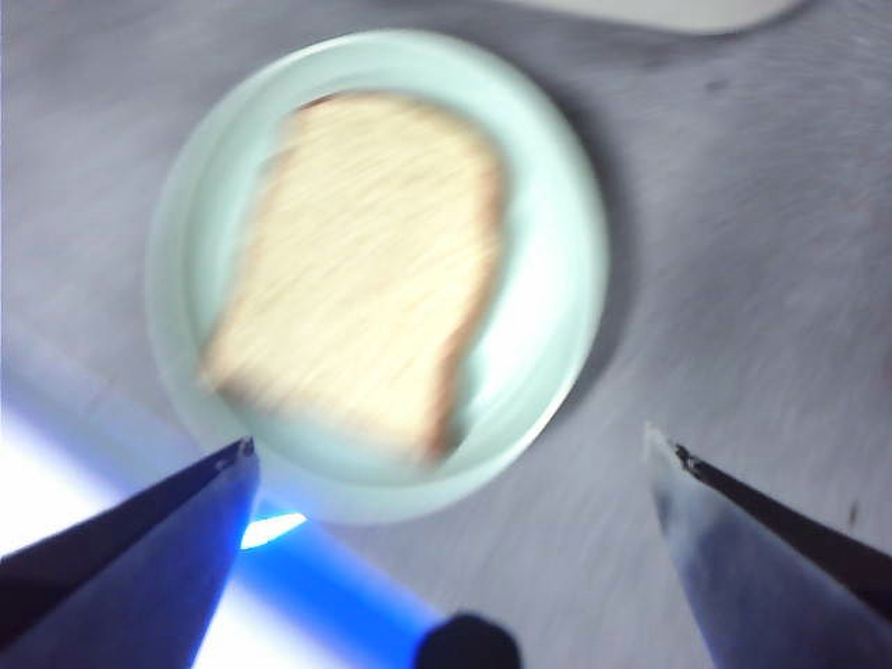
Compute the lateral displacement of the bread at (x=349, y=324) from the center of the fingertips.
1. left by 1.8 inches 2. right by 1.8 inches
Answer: 1
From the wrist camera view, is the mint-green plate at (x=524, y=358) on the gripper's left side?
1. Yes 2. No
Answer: 2
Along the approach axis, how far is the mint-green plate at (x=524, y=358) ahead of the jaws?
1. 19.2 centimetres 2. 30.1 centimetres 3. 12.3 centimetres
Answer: 3
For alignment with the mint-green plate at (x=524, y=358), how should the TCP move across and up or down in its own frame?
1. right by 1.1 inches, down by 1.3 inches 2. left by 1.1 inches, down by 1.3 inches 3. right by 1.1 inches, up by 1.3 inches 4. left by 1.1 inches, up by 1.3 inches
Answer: 1
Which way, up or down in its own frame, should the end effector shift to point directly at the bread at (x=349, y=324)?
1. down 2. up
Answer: 1
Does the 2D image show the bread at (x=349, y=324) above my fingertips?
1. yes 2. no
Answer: 1
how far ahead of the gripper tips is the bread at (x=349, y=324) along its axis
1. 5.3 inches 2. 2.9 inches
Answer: 1
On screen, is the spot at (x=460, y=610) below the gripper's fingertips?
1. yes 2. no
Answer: 1
